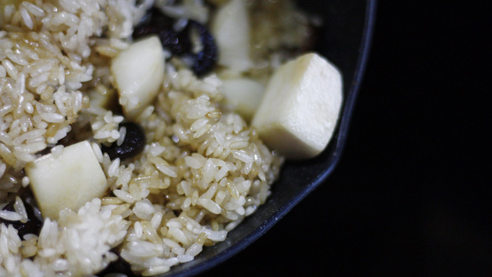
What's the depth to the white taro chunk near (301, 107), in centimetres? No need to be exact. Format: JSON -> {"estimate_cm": 17}
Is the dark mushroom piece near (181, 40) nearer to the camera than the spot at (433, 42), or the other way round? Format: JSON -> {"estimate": "dark mushroom piece near (181, 40)"}
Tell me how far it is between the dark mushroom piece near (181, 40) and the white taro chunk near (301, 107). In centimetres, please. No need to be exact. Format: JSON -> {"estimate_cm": 4}
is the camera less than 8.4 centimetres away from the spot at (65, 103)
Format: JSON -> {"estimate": false}
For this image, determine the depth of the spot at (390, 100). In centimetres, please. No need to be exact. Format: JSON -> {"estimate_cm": 23}
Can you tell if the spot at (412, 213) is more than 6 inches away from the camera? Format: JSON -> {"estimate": true}
